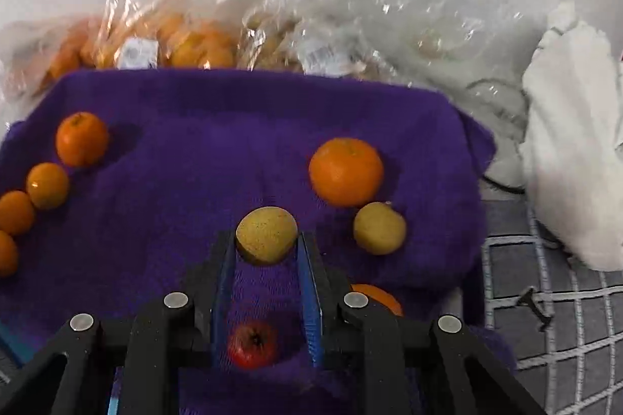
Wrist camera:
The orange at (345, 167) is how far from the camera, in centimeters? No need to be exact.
The camera is 16 cm from the orange at (345, 167).
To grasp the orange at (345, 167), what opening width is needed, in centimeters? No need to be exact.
Something like 4 cm.
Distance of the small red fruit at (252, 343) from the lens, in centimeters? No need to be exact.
It's about 12 cm away.
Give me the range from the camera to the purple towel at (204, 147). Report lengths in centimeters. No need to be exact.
The purple towel at (204, 147) sits about 21 cm away.
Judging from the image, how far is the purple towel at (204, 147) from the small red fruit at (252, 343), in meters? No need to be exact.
~0.14 m
